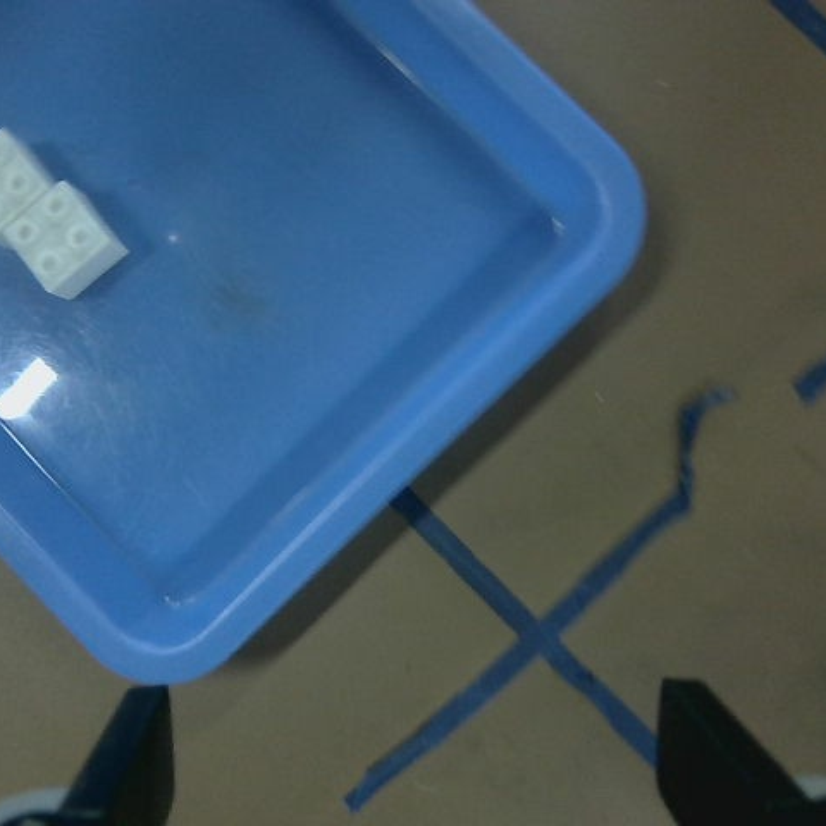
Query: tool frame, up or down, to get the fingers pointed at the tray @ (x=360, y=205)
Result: Up.
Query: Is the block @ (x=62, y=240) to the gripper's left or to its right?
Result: Left.
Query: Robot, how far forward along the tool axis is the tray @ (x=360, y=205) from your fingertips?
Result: 17.1 centimeters.
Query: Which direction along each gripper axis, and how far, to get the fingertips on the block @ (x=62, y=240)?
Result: Left by 12.6 centimeters, up by 11.2 centimeters and forward by 16.5 centimeters.
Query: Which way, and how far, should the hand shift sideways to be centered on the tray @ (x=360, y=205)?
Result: Left by 0.9 centimeters.
